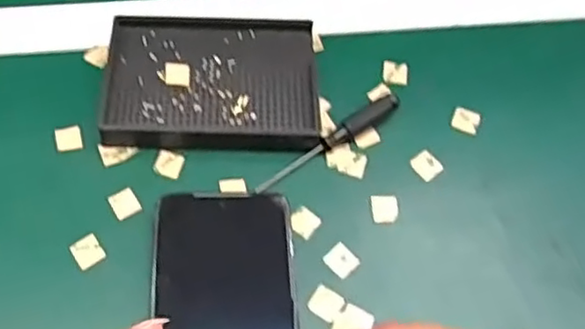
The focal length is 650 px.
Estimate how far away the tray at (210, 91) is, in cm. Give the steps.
Edge pixels: (104, 82), (317, 86)
Physical span across the view ≈ 14.2 cm
Apparent span = √((317 - 104)² + (86 - 82)²) = 213 px
Depth = focal length · physical span / apparent span = 650 · 14.2 / 213 = 43.3 cm
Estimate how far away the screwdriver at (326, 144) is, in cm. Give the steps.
Edge pixels: (254, 193), (397, 97)
Physical span across the view ≈ 10.8 cm
Apparent span = √((397 - 254)² + (193 - 97)²) = 172 px
Depth = focal length · physical span / apparent span = 650 · 10.8 / 172 = 40.8 cm
